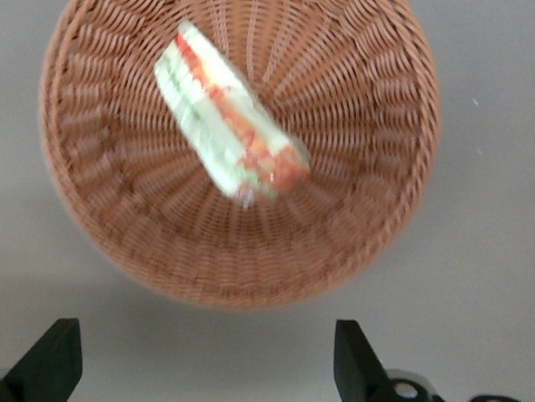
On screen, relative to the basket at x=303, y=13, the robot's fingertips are lower.
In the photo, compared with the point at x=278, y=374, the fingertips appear higher.
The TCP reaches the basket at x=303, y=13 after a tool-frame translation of 5.9 centimetres right, 15.5 centimetres up and 19.2 centimetres forward.
